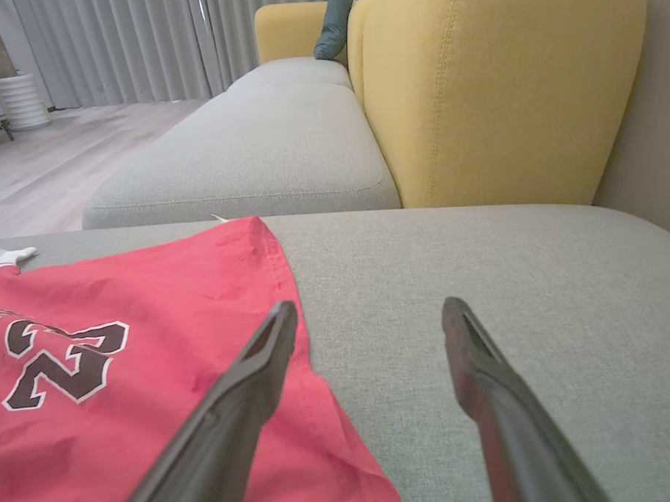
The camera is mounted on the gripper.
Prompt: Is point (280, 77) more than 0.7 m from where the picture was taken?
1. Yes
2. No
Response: 1

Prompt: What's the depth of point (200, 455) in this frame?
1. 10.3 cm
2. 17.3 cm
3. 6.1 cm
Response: 3

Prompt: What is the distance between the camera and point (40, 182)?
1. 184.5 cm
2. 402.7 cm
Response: 1

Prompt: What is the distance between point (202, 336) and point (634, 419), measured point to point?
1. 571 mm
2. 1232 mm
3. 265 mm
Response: 3

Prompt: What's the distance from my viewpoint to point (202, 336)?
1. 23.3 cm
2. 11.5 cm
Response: 1

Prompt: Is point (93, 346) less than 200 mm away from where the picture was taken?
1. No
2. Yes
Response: 1

